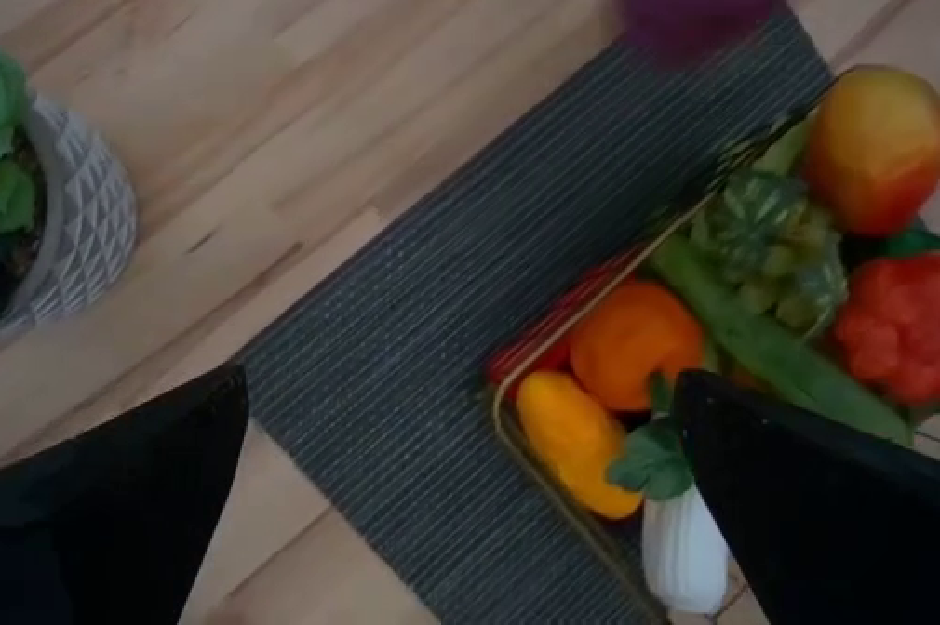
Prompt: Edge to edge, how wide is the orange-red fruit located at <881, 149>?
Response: 6.6 centimeters

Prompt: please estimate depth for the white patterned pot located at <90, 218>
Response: 27.4 centimeters

